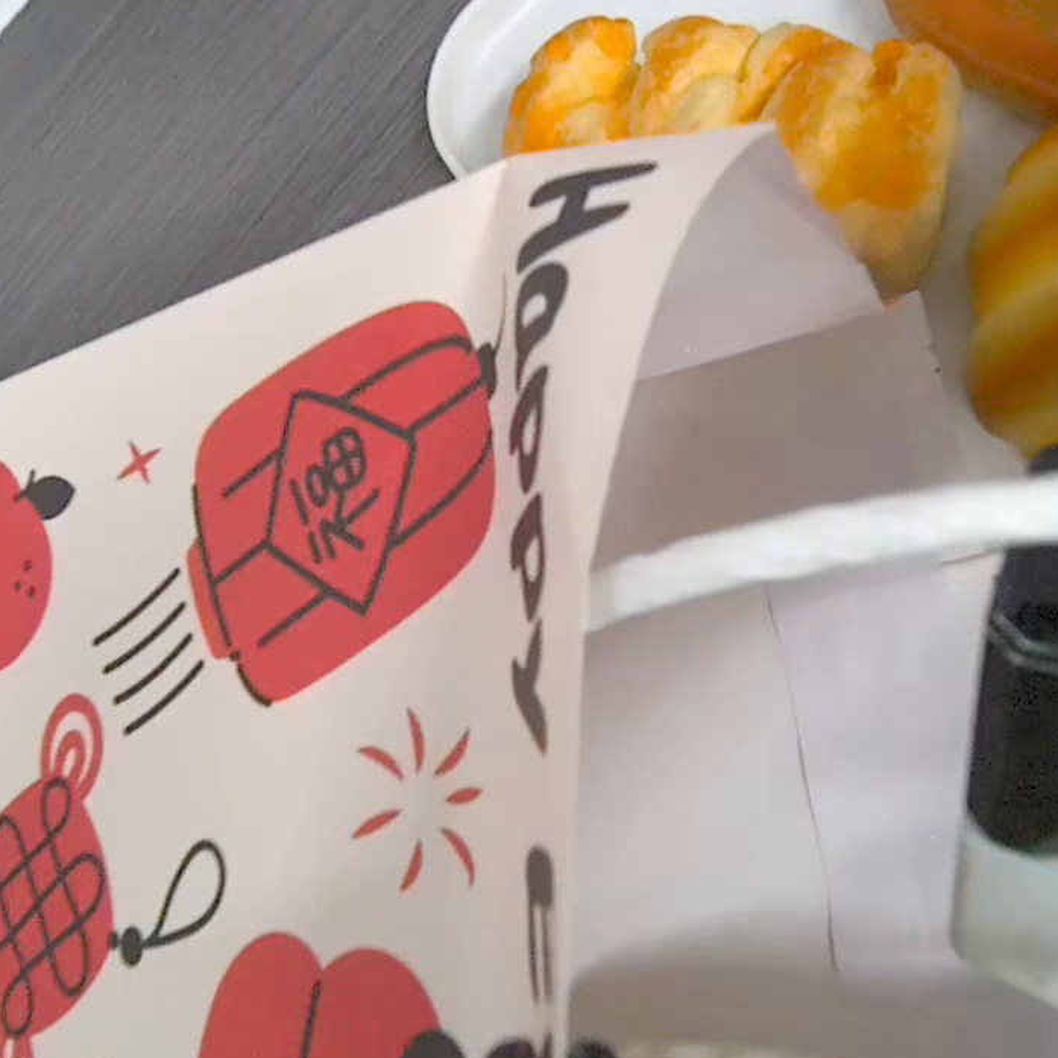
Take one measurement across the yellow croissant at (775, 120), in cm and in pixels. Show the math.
True size ≈ 10.4 cm
Opposite edges: (554, 36), (946, 185)
Apparent size = √((946 − 554)² + (185 − 36)²) = 419 px
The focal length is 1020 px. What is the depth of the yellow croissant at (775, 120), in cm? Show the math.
Depth = focal length × true size / apparent size = 1020 × 10.4 / 419 = 25.3 cm
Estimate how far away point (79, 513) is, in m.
0.173
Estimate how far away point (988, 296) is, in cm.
22.6
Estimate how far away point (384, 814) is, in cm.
12.4
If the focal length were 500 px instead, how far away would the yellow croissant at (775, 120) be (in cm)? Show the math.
Depth = focal length × true size / apparent size = 500 × 10.4 / 419 = 12.4 cm
